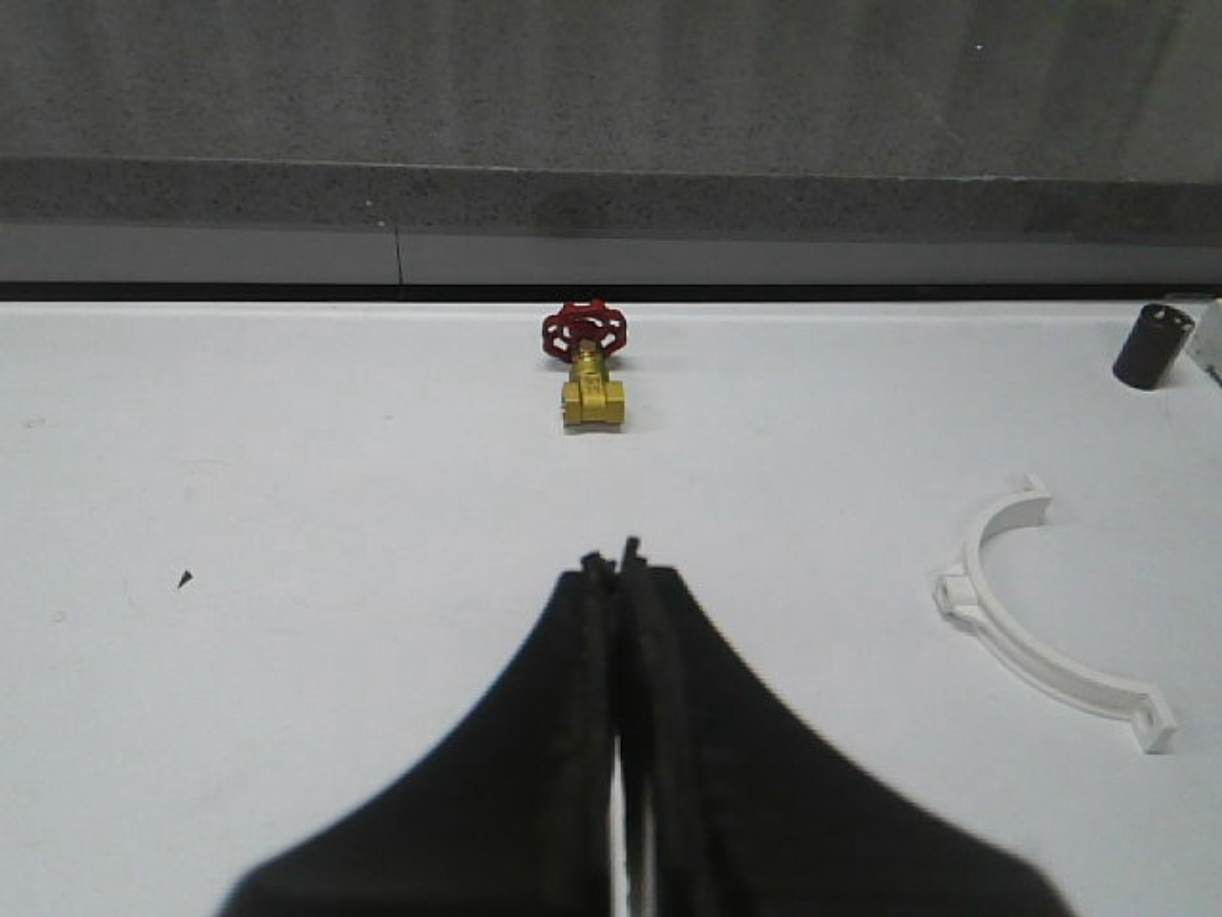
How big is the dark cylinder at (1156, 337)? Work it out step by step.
Actual size: about 5.2 cm
Opposite edges: (1132, 386), (1172, 308)
Size in pixels = sqrt((1172 - 1132)^2 + (386 - 308)^2) = 88 px
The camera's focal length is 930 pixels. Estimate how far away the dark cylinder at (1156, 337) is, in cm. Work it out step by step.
Depth = focal length * actual size / size in pixels = 930 * 5.2 / 88 = 55.0 cm
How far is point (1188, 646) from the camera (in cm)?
43.9
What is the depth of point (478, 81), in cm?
64.7
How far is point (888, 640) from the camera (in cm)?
43.0
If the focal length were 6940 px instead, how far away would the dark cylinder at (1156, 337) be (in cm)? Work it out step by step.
Depth = focal length * actual size / size in pixels = 6940 * 5.2 / 88 = 410.1 cm
